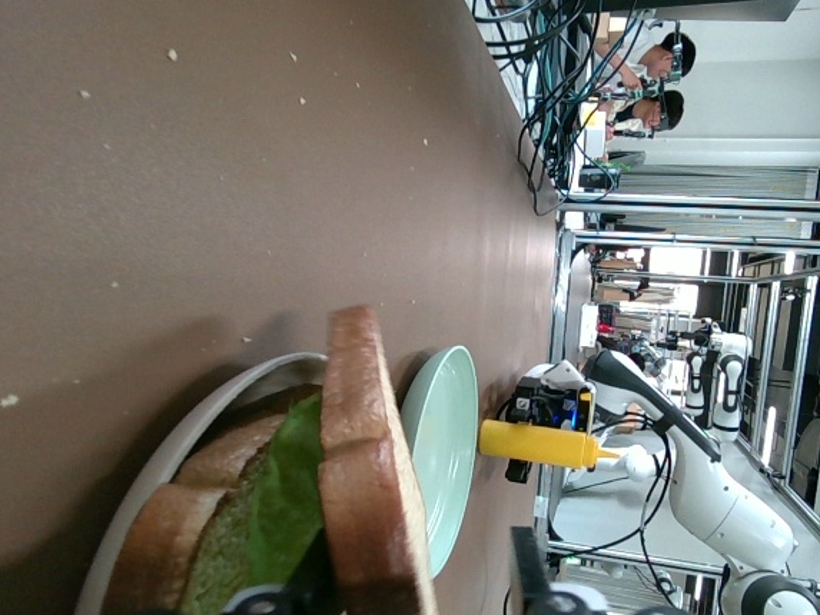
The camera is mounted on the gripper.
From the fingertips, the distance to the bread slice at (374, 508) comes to 4.6 cm.
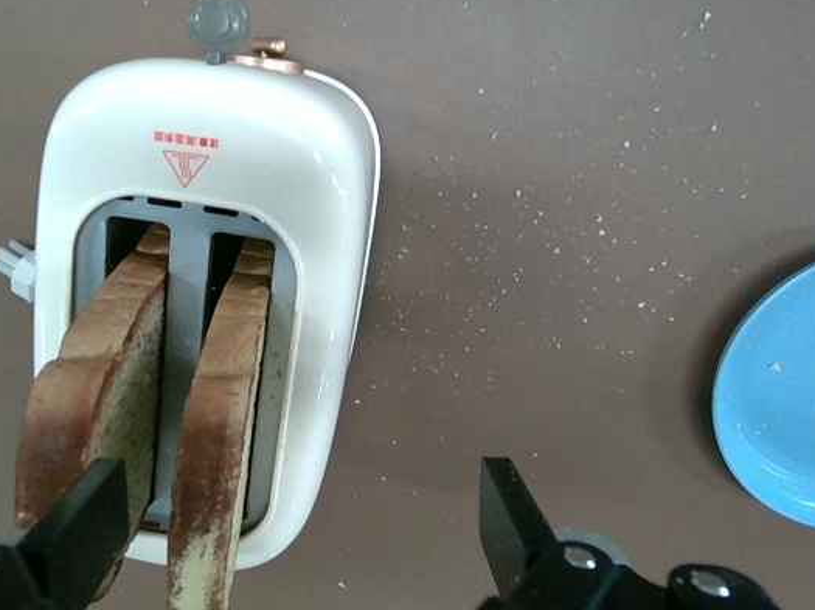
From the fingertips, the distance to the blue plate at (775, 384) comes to 36.9 cm.
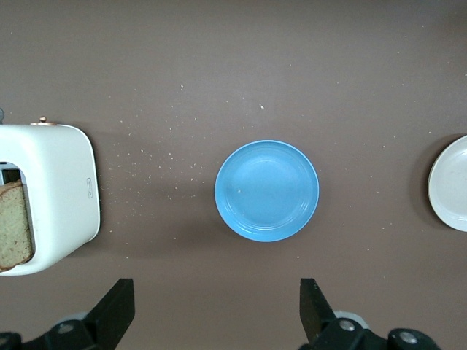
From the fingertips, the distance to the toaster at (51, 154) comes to 37.6 cm.
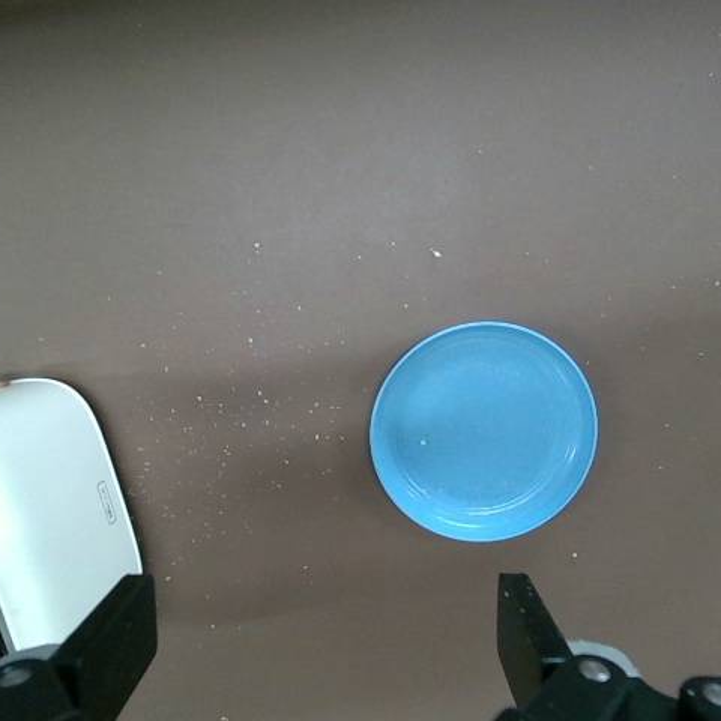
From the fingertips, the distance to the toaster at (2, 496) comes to 30.8 cm.
